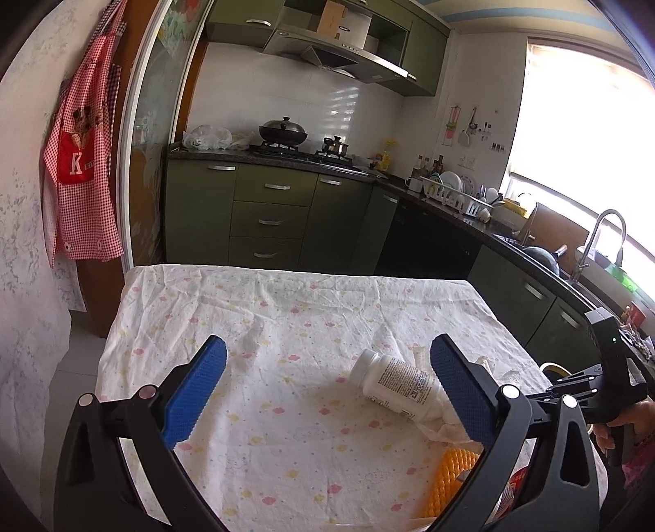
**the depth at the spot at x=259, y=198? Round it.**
137 cm or so.

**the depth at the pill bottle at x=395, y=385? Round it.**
20 cm or so.

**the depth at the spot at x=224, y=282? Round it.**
30 cm or so.

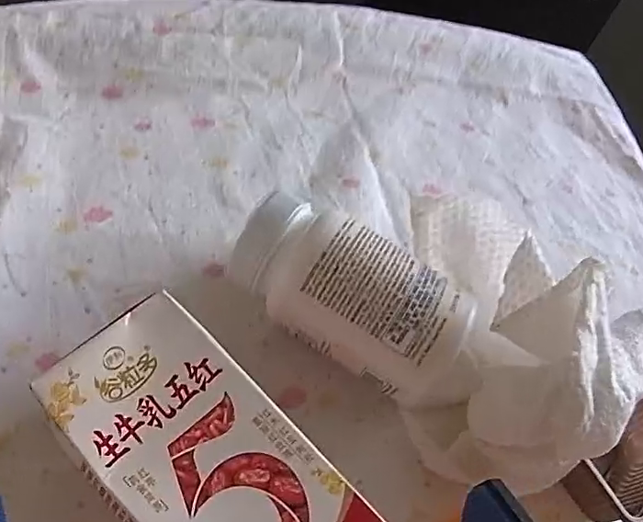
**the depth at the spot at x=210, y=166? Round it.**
25 cm or so.

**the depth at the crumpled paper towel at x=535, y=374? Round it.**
19 cm or so.

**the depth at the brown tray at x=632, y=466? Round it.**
22 cm or so.

